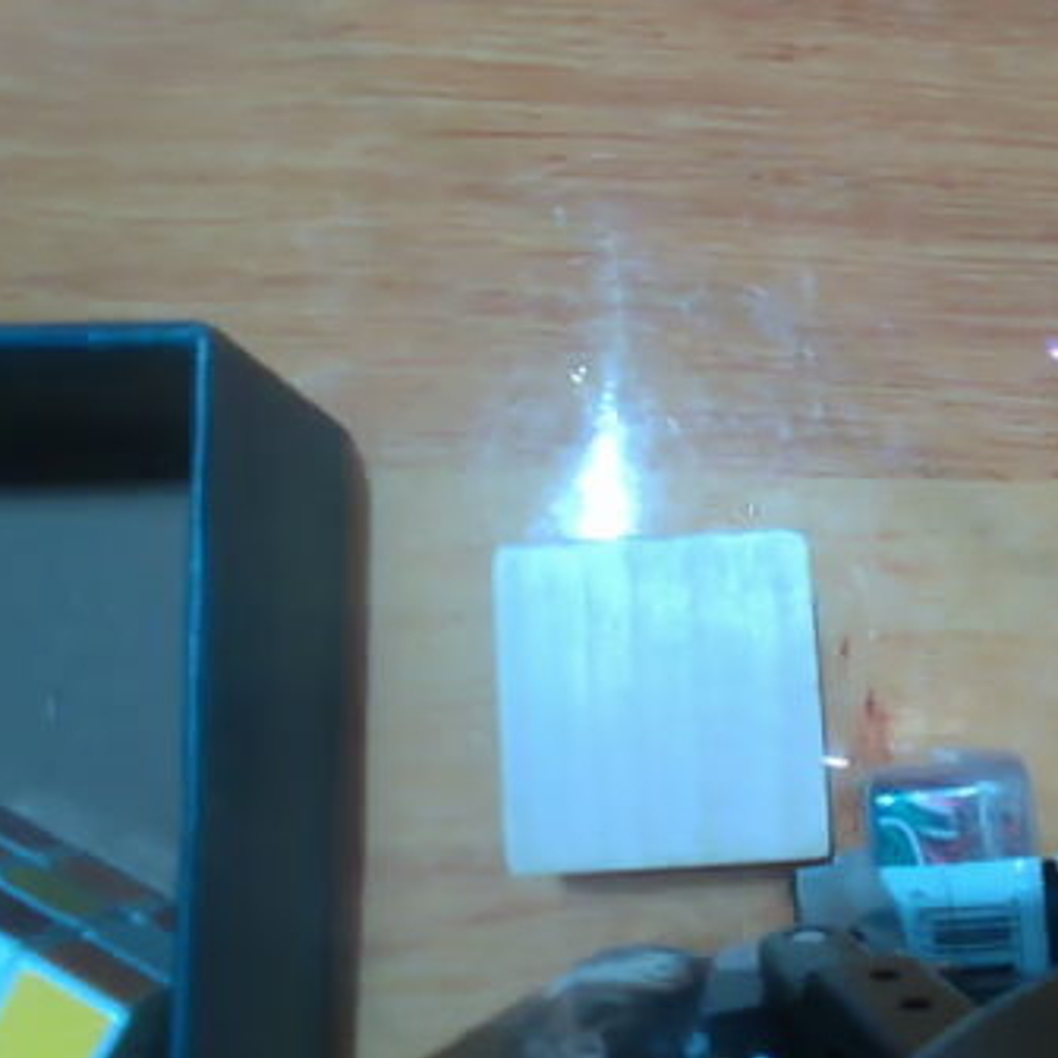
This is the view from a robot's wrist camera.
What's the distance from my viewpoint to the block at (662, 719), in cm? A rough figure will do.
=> 21
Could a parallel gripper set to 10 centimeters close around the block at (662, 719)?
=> yes
